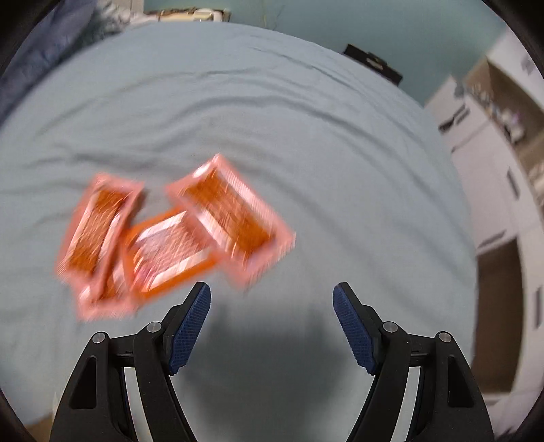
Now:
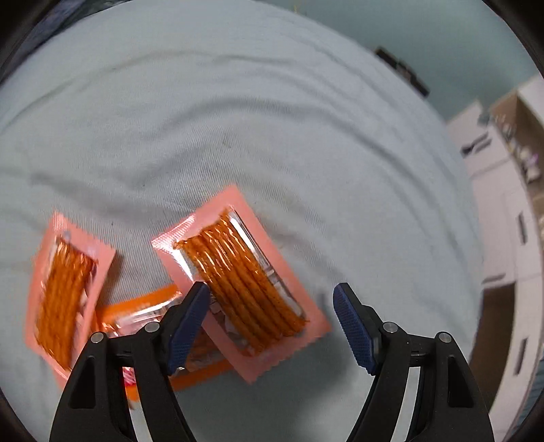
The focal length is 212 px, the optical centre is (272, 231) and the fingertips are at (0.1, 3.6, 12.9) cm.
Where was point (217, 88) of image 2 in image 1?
[202, 93]
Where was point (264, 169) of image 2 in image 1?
[240, 138]
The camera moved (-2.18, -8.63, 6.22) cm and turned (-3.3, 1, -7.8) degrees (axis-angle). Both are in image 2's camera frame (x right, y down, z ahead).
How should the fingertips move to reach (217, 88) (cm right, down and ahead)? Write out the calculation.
Match in image 1: (202, 93)
Lens distortion: too large to triangulate
Estimated depth ≈ 19.4 cm
Right of the camera ≈ -6.2 cm
Down from the camera ≈ -16.1 cm
From the fingertips = (right, down, depth) - fingertips = (-6.2, -16.1, 19.4) - (0.1, 3.6, 12.9) = (-6.3, -19.7, 6.5) cm
Between the fingers? no
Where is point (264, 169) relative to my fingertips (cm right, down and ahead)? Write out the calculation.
Match in image 1: (240, 138)
Lens distortion: too large to triangulate
Estimated depth ≈ 18.4 cm
Right of the camera = (x - centre x) * depth / focal length = (264 - 272) * 18.4 / 212 = -0.7 cm
Down from the camera = (y - centre y) * depth / focal length = (169 - 231) * 18.4 / 212 = -5.4 cm
From the fingertips = (right, down, depth) - fingertips = (-0.7, -5.4, 18.4) - (0.1, 3.6, 12.9) = (-0.8, -9.0, 5.5) cm
Between the fingers? no
